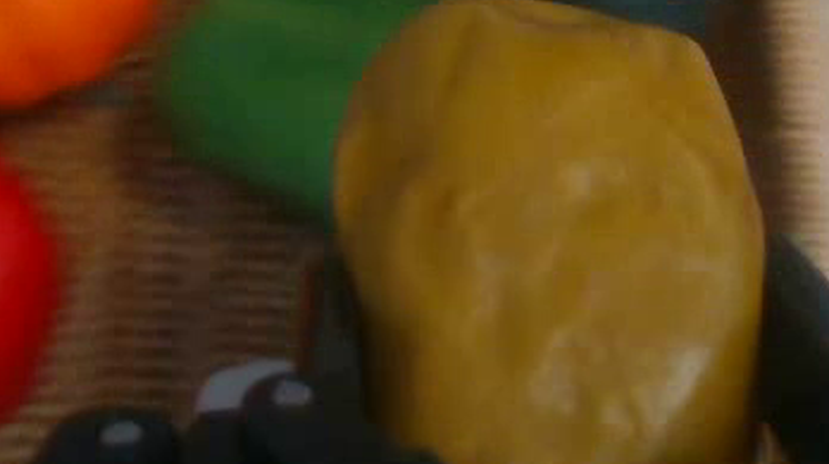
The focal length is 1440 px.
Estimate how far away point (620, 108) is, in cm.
16.5
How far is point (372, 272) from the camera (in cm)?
16.1
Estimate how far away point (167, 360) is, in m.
0.367
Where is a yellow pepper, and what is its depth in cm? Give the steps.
Pixel: (553, 260)
Opposite edges: (351, 272), (763, 272)
Size in pixels = 763 - 351 = 412 px
Real size ~ 4.5 cm
Depth = focal length * real size / size in pixels = 1440 * 4.5 / 412 = 15.7 cm
